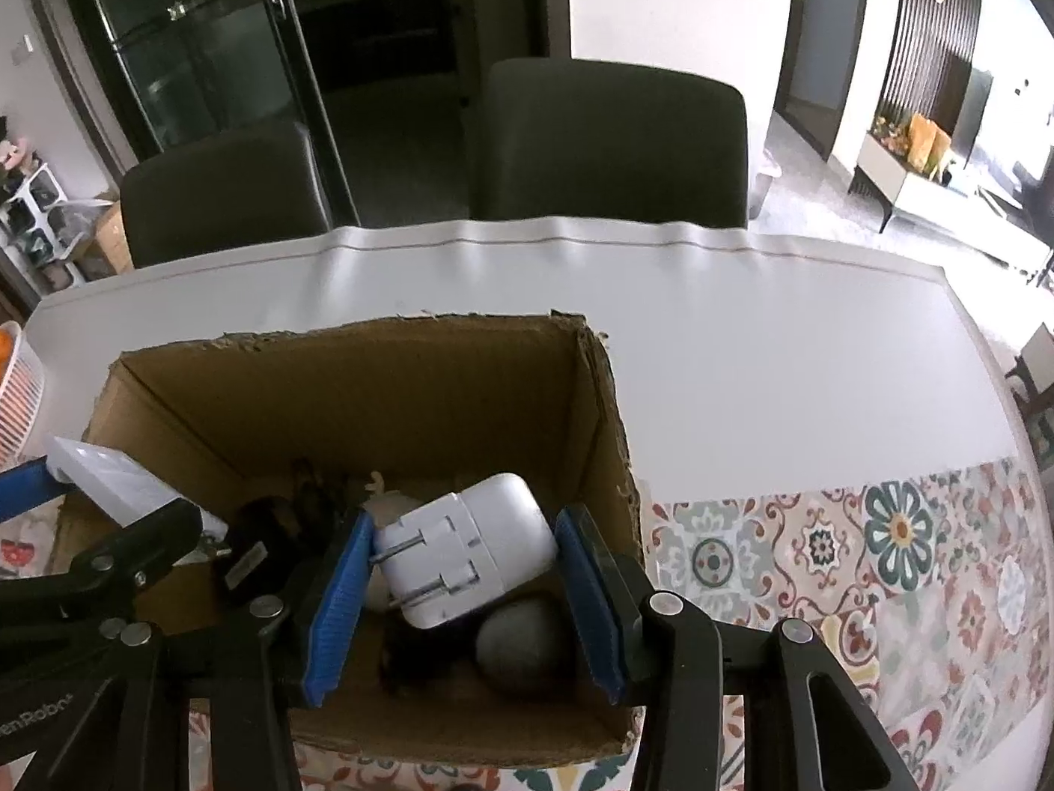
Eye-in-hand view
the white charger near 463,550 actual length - 1.6 inches
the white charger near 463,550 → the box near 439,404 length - 4.7 inches
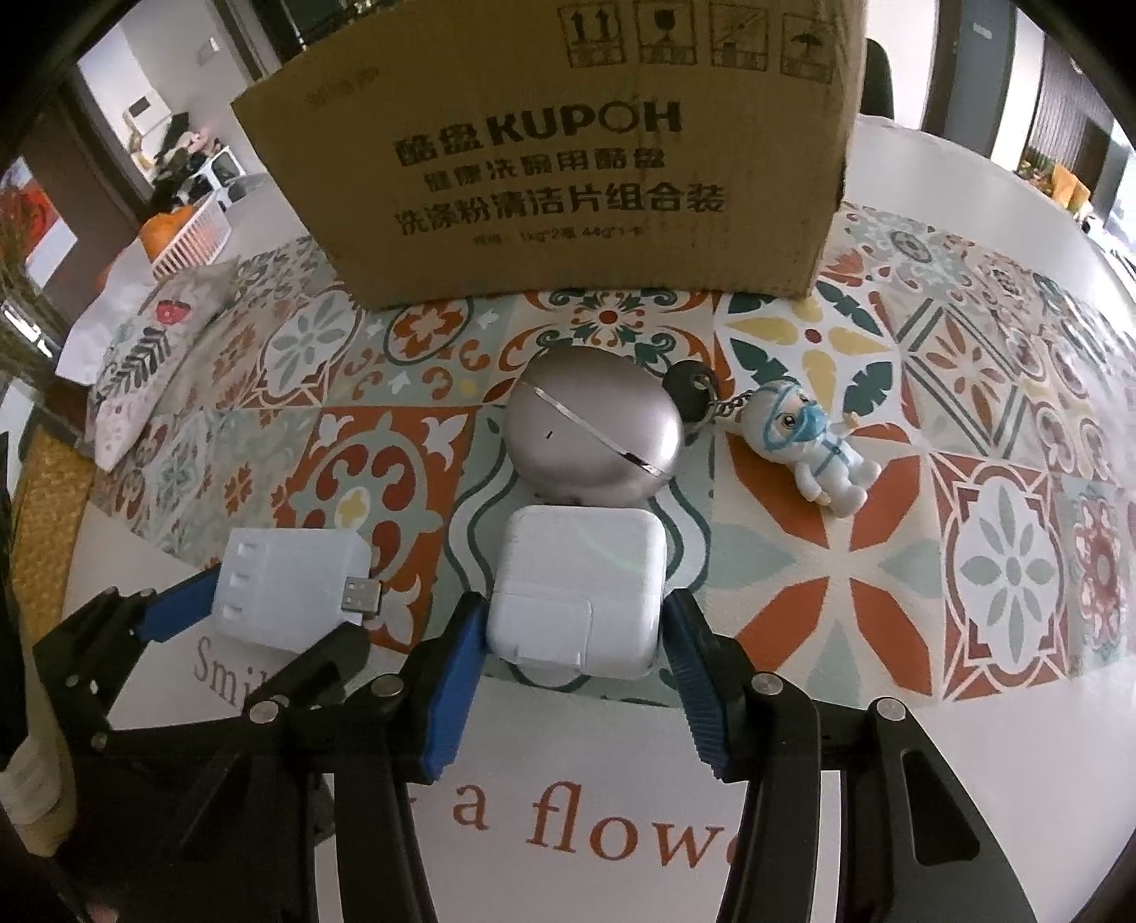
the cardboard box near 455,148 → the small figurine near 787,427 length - 5.9 inches
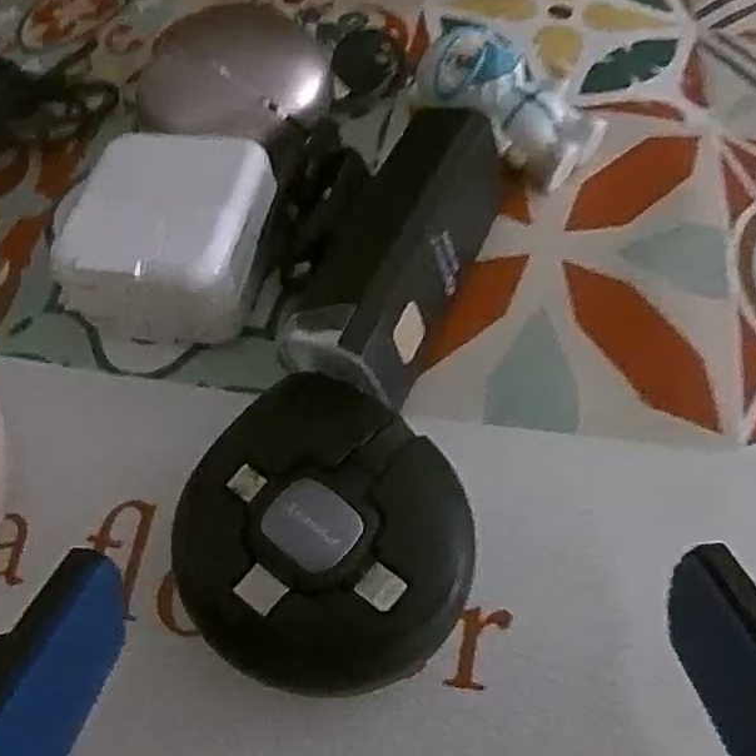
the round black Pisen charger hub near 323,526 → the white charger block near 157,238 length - 2.9 inches
